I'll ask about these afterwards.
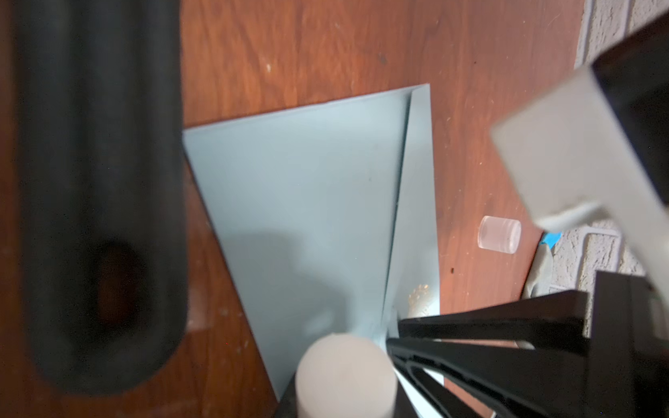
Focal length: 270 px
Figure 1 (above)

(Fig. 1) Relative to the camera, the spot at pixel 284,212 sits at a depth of 85 mm.
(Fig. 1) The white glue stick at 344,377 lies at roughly 62 mm from the camera.
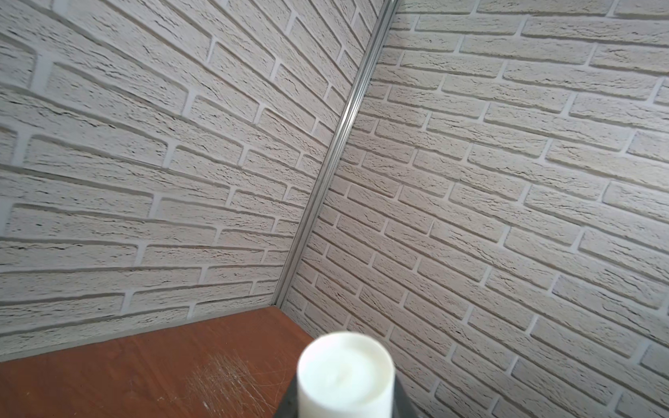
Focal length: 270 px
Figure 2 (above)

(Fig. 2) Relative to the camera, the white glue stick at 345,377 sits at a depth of 62 mm.
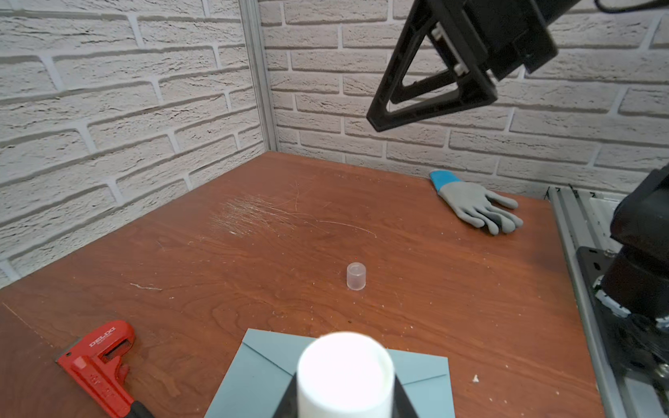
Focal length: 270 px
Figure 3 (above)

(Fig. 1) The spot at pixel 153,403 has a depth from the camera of 65 mm.
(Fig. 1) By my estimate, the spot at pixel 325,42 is 91 mm from the camera.
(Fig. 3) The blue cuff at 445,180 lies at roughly 590 mm from the camera.
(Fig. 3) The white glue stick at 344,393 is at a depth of 59 mm.
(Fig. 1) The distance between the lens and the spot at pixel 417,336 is 133 mm.
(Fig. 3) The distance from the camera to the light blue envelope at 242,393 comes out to 254 mm.
